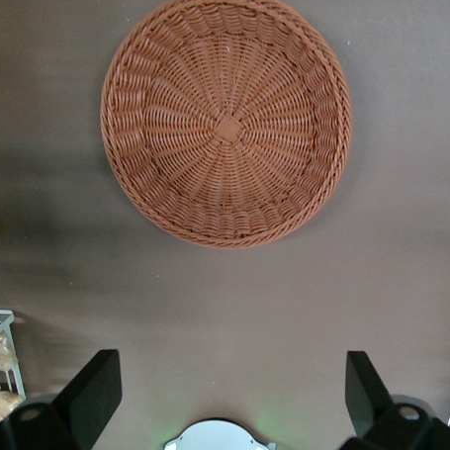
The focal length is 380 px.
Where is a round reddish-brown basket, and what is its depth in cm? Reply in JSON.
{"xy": [227, 114], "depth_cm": 48.1}
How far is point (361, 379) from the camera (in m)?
0.124
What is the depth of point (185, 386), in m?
0.649
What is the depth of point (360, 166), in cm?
51.3
